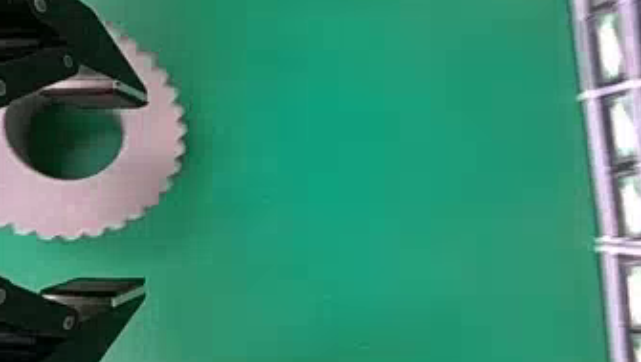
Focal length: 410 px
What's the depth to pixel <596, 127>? 441mm, roughly.
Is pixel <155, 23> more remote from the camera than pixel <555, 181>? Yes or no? No.
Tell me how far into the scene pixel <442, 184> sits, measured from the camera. 362mm, roughly.
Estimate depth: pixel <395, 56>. It's roughly 347mm from the lens.
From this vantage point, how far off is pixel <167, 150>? I'd say 245mm.
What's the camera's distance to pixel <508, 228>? I'd say 394mm.
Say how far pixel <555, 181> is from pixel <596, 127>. approx 78mm
